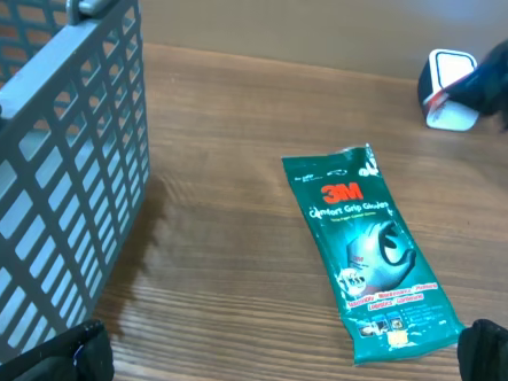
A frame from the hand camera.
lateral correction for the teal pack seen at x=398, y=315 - right
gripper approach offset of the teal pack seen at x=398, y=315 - 23.2 cm
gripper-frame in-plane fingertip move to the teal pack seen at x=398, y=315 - right by 11.3 cm, down by 20.3 cm
